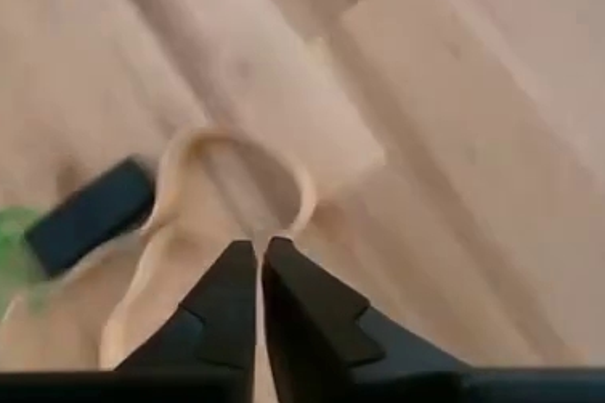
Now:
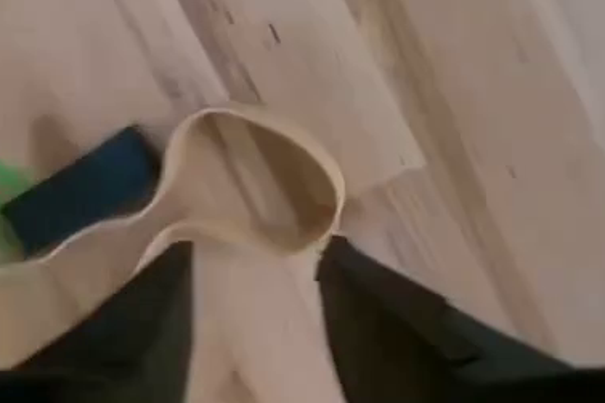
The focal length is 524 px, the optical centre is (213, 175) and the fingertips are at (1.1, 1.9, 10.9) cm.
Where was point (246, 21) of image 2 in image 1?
[219, 59]
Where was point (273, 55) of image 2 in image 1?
[243, 83]
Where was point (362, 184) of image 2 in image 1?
[332, 185]
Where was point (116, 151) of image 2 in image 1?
[118, 179]
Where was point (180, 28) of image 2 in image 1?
[167, 72]
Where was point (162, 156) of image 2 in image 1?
[156, 178]
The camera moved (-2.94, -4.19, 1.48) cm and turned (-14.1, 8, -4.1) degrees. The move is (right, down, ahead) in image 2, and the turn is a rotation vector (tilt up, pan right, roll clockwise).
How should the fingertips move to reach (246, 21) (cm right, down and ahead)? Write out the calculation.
Same point in image 1: (219, 59)
Lens distortion: small
With the camera's turn undone = (219, 59) rotated by (14.1, -8, 4.1) degrees = (156, -91)
Shift in y = -91 - 21 = -112 px
Pixels from centre = -91 - 175 = -266 px
Depth = (focal length · move down - pixels from centre · move ahead) / shift = (524 · (-4.19) - (-266) · 1.48) / (-112) = (-2195.56 - (-393.68)) / (-112) = -1801.88 / (-112) = 16.1 cm
Right of the camera = (x - centre x) · depth / focal length = (246 - 213) · 16.1 / 524 = 1.0 cm
Down from the camera = (y - centre y) · depth / focal length = (21 - 175) · 16.1 / 524 = -4.7 cm
Offset = (right, down, depth) - fingertips = (1.0, -4.7, 16.1) - (1.1, 1.9, 10.9) = (-0.1, -6.6, 5.2) cm
Would closing now pinch that exact spot? no
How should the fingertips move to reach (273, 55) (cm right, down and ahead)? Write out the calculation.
Same point in image 1: (243, 83)
Lens distortion: small
With the camera's turn undone = (243, 83) rotated by (14.1, -8, 4.1) degrees = (181, -59)
Shift in y = -59 - 55 = -114 px
Pixels from centre = -59 - 175 = -234 px
Depth = (focal length · move down - pixels from centre · move ahead) / shift = (524 · (-4.19) - (-234) · 1.48) / (-114) = (-2195.56 - (-346.32)) / (-114) = -1849.24 / (-114) = 16.2 cm
Right of the camera = (x - centre x) · depth / focal length = (273 - 213) · 16.2 / 524 = 1.9 cm
Down from the camera = (y - centre y) · depth / focal length = (55 - 175) · 16.2 / 524 = -3.7 cm
Offset = (right, down, depth) - fingertips = (1.9, -3.7, 16.2) - (1.1, 1.9, 10.9) = (0.8, -5.6, 5.3) cm
Would closing now pinch that exact spot? no
